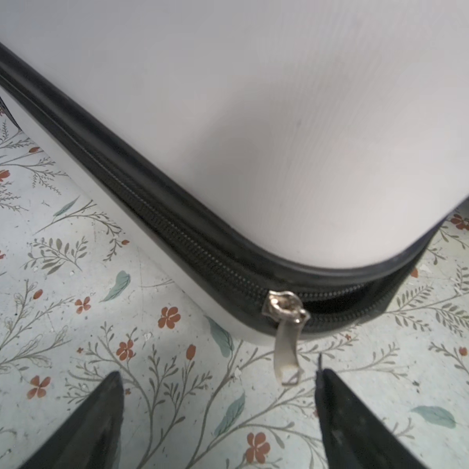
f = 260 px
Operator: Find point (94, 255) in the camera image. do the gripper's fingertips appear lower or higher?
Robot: Lower.
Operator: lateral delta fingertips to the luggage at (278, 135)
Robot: 1.4 centimetres right.
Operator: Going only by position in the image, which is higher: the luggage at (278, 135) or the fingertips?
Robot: The luggage at (278, 135).
